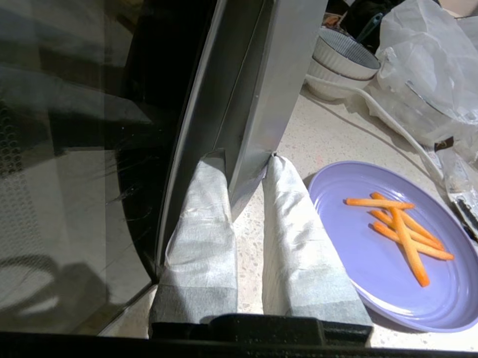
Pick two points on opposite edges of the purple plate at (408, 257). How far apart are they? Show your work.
Real span ≈ 19.3 cm
Endpoints: (356, 161), (449, 332)
Span in pixels = √((449 − 356)² + (332 − 161)²) = 195 px
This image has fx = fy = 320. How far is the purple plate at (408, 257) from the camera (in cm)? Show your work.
Depth = focal length × real span ÷ span in pixels = 320 × 19.3 ÷ 195 = 31.7 cm
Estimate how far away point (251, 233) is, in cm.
30.1
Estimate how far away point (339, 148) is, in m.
0.435
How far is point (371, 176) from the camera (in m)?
0.390
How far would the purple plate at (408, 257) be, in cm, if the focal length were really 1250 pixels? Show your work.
Depth = focal length × real span ÷ span in pixels = 1250 × 19.3 ÷ 195 = 123.7 cm
